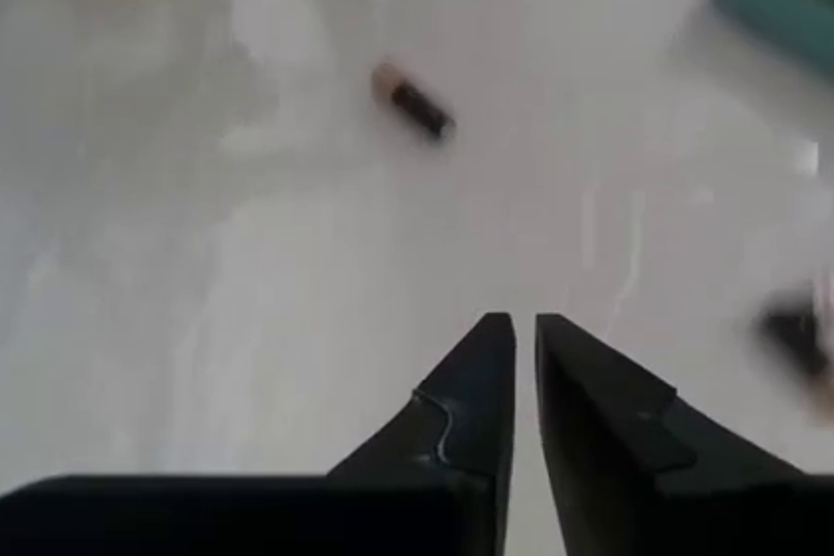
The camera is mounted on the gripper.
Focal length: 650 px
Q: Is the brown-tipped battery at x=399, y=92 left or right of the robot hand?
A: left
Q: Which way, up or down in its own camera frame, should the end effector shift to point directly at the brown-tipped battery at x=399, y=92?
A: up
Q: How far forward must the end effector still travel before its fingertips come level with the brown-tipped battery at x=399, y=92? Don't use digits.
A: two hundred sixteen millimetres
